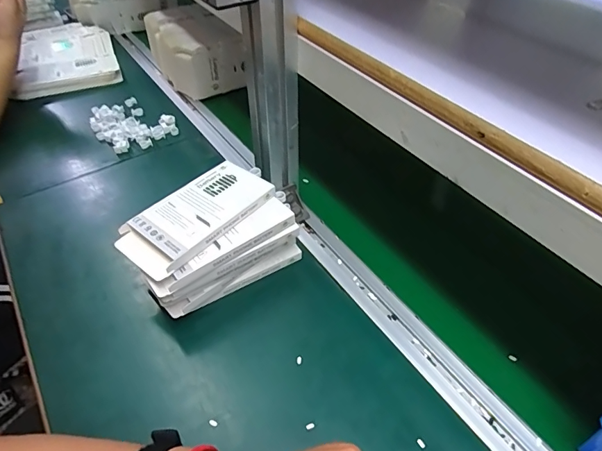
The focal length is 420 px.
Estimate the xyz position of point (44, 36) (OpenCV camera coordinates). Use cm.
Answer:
(-50.6, -37.3, 82.9)

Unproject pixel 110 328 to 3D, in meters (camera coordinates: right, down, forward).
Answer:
(-0.190, 0.103, 0.418)

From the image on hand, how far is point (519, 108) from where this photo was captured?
608 mm

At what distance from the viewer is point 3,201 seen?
0.543m

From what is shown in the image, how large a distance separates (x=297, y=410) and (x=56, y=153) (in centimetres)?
53.1

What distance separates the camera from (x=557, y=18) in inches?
20.10

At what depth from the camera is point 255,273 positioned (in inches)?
17.85

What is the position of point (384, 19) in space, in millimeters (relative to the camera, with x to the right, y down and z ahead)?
(114, -283, 575)

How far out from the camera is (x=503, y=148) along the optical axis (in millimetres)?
266

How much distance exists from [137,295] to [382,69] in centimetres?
33.1

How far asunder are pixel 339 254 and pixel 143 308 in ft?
0.735

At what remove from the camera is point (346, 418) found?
1.172 feet

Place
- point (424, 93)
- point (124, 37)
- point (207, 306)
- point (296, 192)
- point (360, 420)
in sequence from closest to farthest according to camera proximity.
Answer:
point (424, 93) → point (360, 420) → point (207, 306) → point (296, 192) → point (124, 37)

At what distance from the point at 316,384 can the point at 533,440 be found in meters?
0.187

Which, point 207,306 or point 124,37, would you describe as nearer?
point 207,306

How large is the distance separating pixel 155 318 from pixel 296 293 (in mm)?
147

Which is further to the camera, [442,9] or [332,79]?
[442,9]

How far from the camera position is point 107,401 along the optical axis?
0.370m

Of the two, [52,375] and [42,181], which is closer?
[52,375]

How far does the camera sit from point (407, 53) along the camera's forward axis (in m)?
0.600

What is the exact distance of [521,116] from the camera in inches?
24.10

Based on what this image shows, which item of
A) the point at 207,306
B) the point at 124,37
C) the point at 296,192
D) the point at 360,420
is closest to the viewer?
the point at 360,420

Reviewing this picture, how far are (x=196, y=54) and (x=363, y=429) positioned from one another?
22.80 inches
